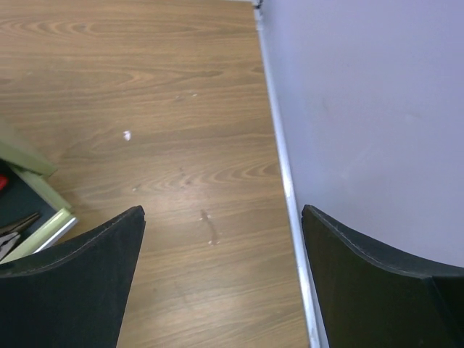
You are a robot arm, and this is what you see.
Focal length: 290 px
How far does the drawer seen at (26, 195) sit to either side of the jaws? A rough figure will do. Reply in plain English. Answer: Looks like 0.24m left.
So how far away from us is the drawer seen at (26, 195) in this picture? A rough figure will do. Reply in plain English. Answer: Estimated at 0.34m.
